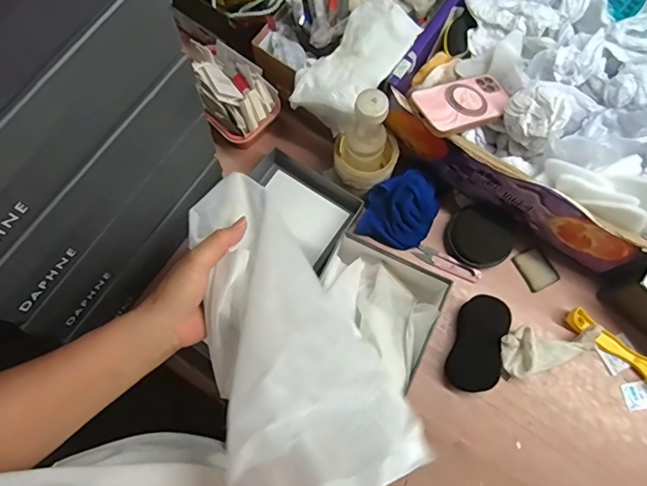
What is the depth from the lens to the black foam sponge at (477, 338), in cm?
63.6
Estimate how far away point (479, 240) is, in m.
0.659
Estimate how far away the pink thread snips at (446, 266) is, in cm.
68.9
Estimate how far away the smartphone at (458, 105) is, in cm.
61.0
